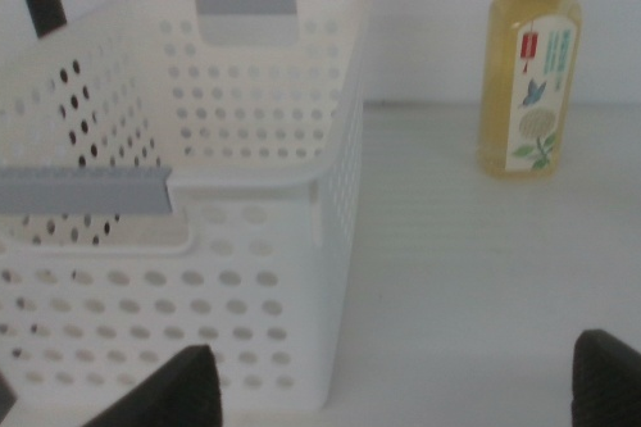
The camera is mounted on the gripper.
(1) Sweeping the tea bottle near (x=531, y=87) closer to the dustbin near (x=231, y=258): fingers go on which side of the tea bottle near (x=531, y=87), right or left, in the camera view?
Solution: Right.
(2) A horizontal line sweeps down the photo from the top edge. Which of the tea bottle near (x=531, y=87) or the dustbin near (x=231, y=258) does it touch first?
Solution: The tea bottle.
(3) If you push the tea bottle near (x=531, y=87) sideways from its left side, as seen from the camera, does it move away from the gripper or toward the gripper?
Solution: Away from the gripper.
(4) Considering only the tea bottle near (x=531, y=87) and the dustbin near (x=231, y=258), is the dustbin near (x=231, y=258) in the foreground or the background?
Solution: The foreground.
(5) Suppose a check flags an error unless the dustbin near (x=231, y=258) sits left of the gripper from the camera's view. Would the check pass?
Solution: Yes.
